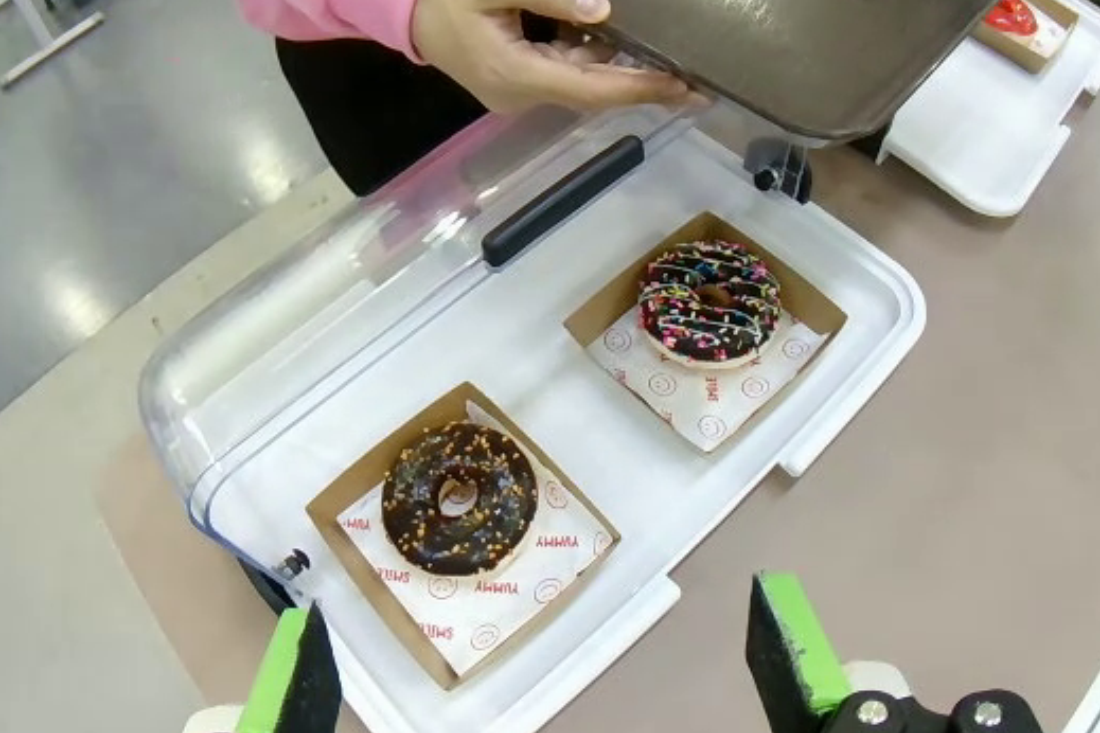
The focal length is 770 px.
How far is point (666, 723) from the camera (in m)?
0.396
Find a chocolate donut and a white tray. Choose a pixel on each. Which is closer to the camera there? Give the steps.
Chocolate donut: pixel (469, 543), depth ≈ 42.6 cm
White tray: pixel (499, 335), depth ≈ 52.4 cm
Depths: 42.6 < 52.4
Answer: chocolate donut
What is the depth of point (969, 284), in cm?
51.5
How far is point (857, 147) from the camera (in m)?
0.590
